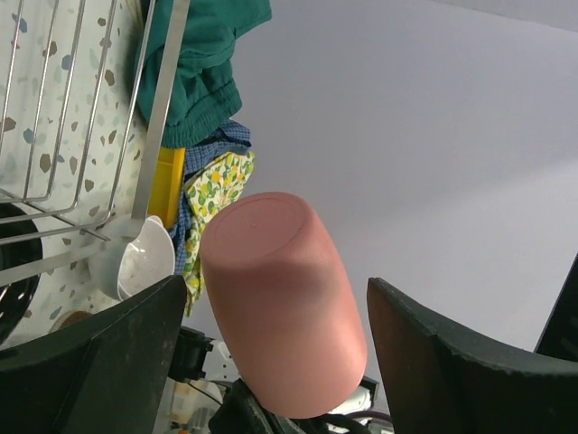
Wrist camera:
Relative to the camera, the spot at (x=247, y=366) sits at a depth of 18 cm.
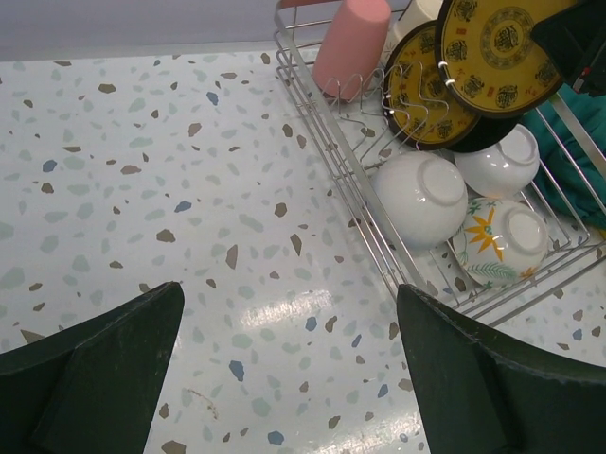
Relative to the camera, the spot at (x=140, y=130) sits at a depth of 43 cm.
